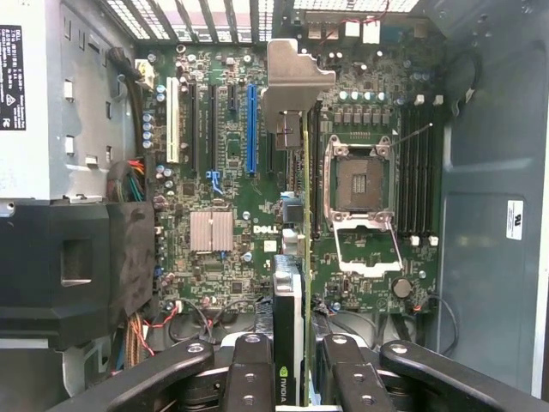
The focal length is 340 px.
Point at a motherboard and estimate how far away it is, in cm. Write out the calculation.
Position in the image: (226, 192)
Edges: (147, 186), (439, 170)
Span in the image = √((439 - 147)² + (186 - 170)²) = 292 px
Actual span ≈ 31.1 cm
Distance from the camera = focal length · actual span / span in the image = 340 · 31.1 / 292 = 36.2 cm
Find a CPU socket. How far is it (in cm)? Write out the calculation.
Position in the image: (358, 171)
Edges: (356, 144), (365, 276)
Span in the image = √((365 - 356)² + (276 - 144)²) = 132 px
Actual span ≈ 13.9 cm
Distance from the camera = focal length · actual span / span in the image = 340 · 13.9 / 132 = 35.8 cm
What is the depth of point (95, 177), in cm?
27.4
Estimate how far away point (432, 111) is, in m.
0.360
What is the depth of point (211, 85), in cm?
34.9
